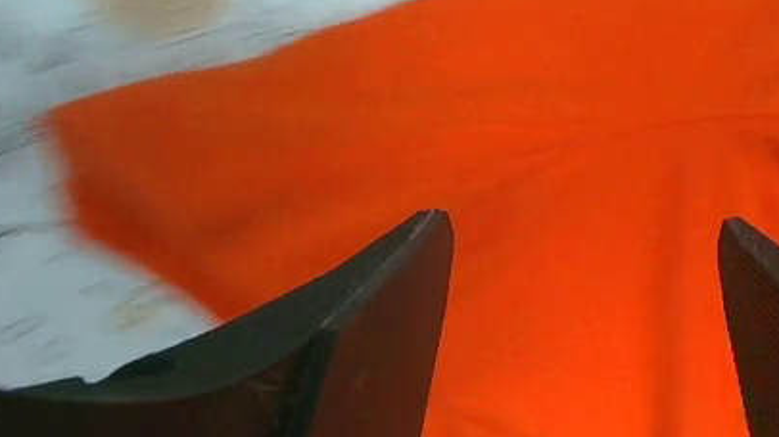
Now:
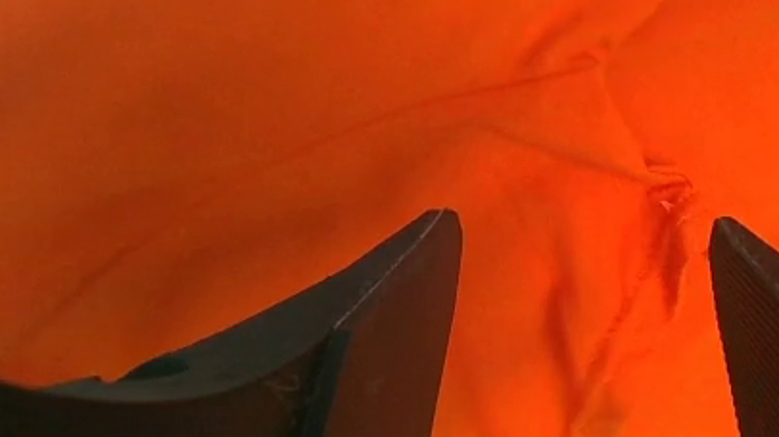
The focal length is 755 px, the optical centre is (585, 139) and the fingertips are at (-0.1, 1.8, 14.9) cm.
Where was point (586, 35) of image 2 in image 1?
out of view
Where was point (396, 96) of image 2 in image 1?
[725, 107]
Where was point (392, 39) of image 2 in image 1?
[735, 67]
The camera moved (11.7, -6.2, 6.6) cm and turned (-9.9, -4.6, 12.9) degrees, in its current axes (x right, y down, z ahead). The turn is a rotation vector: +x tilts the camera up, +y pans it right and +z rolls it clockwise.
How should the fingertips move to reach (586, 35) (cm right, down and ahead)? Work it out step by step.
Same point in image 1: out of view, so can't triangulate
Estimated depth ≈ 22.0 cm
Right of the camera = (x - centre x) × depth / focal length = (586 - 585) × 22.0 / 755 = 0.0 cm
Down from the camera = (y - centre y) × depth / focal length = (35 - 139) × 22.0 / 755 = -3.0 cm
Offset = (right, down, depth) - fingertips = (0.0, -3.0, 22.0) - (-0.1, 1.8, 14.9) = (0.1, -4.8, 7.1) cm
Between the fingers? no
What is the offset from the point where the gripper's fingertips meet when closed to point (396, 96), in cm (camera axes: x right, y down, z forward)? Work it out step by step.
Same point in image 1: (725, 107)
Lens distortion: small
Corrected for the turn = (725, 107) rotated by (9.9, 4.6, -12.9) degrees = (767, -66)
Parallax in x = 767 - 396 = 371 px
Pixels from centre = 767 - 585 = 182 px
Depth = (focal length × move right - pixels from centre × move ahead) / parallax = (755 × 11.7 - 182 × 6.6) / 371 = (8833.5 - 1201.2) / 371 = 7632.3 / 371 = 20.6 cm
Right of the camera = (x - centre x) × depth / focal length = (396 - 585) × 20.6 / 755 = -5.2 cm
Down from the camera = (y - centre y) × depth / focal length = (96 - 139) × 20.6 / 755 = -1.2 cm
Offset = (right, down, depth) - fingertips = (-5.2, -1.2, 20.6) - (-0.1, 1.8, 14.9) = (-5.1, -3.0, 5.7) cm
Between the fingers? no
